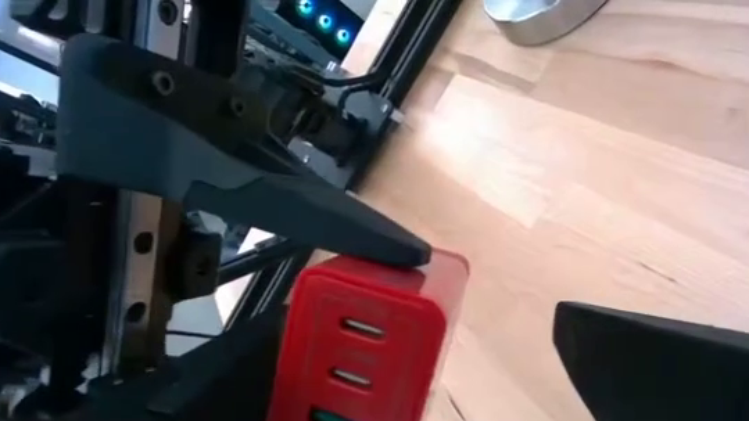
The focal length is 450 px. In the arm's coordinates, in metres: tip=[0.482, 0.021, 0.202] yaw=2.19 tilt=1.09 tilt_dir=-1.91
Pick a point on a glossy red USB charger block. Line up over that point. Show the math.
Glossy red USB charger block: at (372, 316)
Going straight down, the gripper lands at: (699, 401)
Error right in the image ≈ 0.015 m, after correcting for the viewing angle (in raw pixels, the point is left of the landing spot)
Error up in the image ≈ -0.008 m, after correcting for the viewing angle (in raw pixels, the point is above the landing spot)
Image right, in the arm's axes = (cos(yaw), sin(yaw)) = (cos(2.19), sin(2.19)) = (-0.580, 0.814)
Image up, in the arm's axes = (-sin(yaw), cos(yaw)) = (-0.814, -0.580)
Move = error right * image right + error up * image up = 0.015 * (-0.580, 0.814) + (-0.008) * (-0.814, -0.580) = (-0.002, 0.017) m
Target = tip + move = (0.482, 0.021) + (-0.002, 0.017) = (0.480, 0.038) m
Length of the move = sqrt((-0.002)^2 + 0.017^2) = 0.017 m
Lined up before moving (within 0.02 m)? 0.017 < 0.02, so yes
